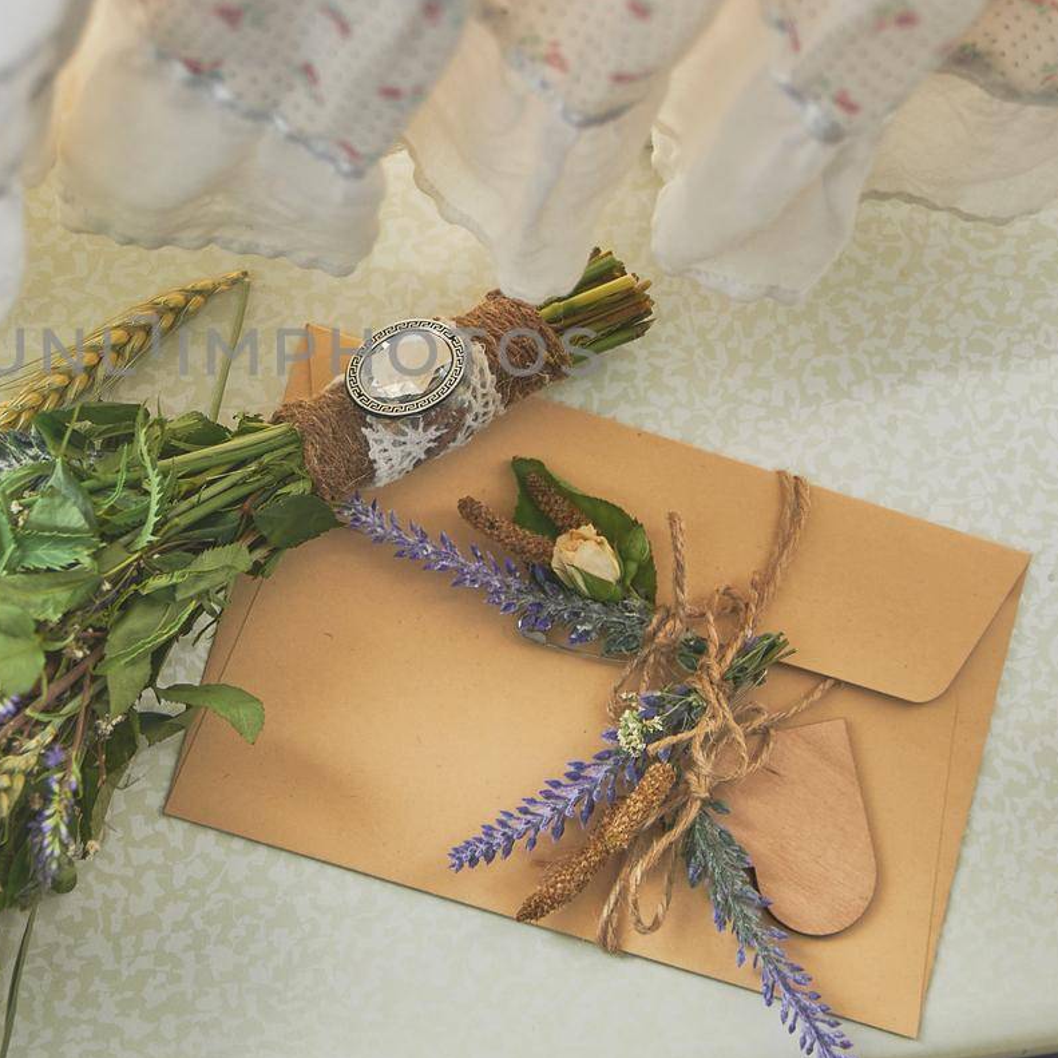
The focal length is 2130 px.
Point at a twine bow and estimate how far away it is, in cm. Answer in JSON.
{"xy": [685, 748], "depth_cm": 55.0}
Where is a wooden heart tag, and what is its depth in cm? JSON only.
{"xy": [807, 829], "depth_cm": 55.6}
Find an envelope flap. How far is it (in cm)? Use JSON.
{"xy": [835, 569], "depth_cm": 57.9}
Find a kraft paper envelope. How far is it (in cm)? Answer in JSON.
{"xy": [520, 708], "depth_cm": 56.1}
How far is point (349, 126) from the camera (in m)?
0.459
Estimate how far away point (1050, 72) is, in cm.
48.9
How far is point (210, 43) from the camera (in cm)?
45.4
